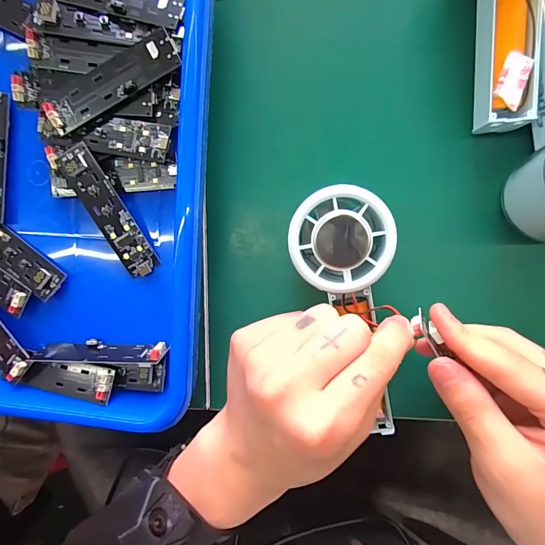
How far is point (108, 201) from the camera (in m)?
0.240
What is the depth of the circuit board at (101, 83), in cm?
22.7
